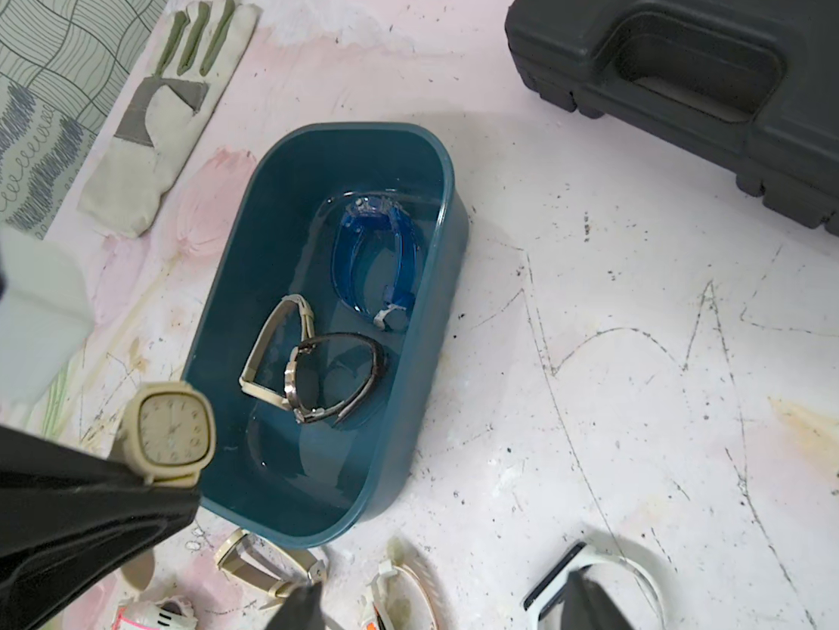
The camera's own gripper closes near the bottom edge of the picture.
The axial distance from the jaws to the storage box near x=325, y=484 is 0.201 m.
The lateral move that lines the hand up with the storage box near x=325, y=484 is 0.078 m to the left.
